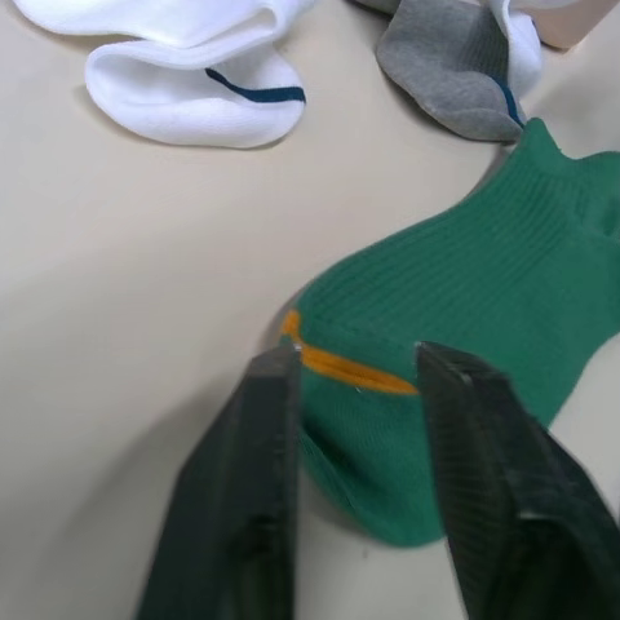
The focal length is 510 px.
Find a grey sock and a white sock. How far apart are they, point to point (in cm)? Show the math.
Grey sock: pixel (441, 51), depth ≈ 24.2 cm
White sock: pixel (156, 89), depth ≈ 16.4 cm
Gap in the image plane ≈ 12.3 cm
Depth gap = 24.2 - 16.4 = 7.8 cm
Distance = √(gap in the image plane² + depth gap²) = √(12.3² + 7.8²) = 14.6 cm
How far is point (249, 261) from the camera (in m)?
0.155
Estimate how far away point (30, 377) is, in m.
0.115
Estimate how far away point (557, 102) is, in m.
0.294
